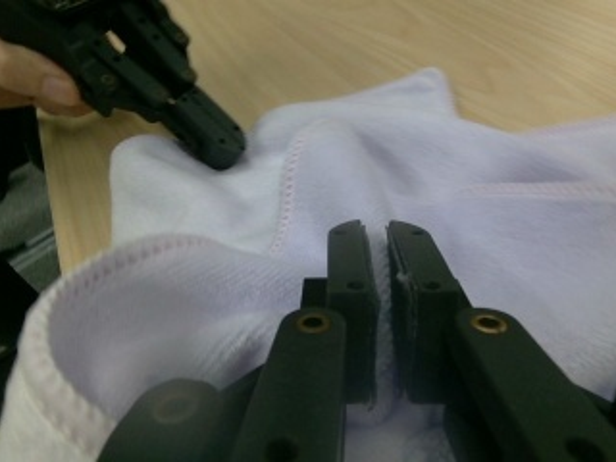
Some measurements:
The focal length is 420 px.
Q1. Which of these is closer to the viewer: the point at (574, 172) or the point at (501, 349)?
A1. The point at (501, 349), I think.

Q2. Which of these is closer to the viewer: the point at (49, 99) or the point at (449, 399)?
A2. The point at (449, 399), I think.

Q3. Which of these is closer to the viewer: the point at (89, 118) or the point at (52, 64)?
A3. The point at (52, 64), I think.

